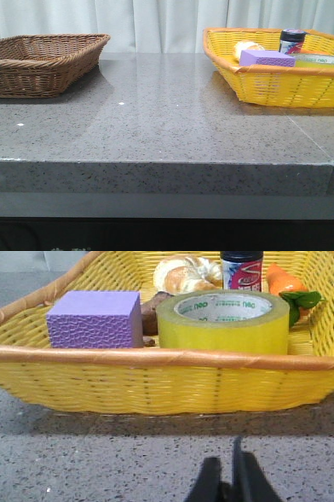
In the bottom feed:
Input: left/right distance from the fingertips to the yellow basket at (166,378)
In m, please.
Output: It comes to 0.039 m to the left.
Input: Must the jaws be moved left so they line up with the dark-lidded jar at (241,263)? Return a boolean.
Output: False
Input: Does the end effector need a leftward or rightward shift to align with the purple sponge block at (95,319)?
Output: I'm going with left.
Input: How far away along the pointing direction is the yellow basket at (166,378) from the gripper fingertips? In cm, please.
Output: 14.9 cm ahead.
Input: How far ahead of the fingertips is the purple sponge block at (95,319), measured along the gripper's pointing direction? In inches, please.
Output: Close to 8.0 in.
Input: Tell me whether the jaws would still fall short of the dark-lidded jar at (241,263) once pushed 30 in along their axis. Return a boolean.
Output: False
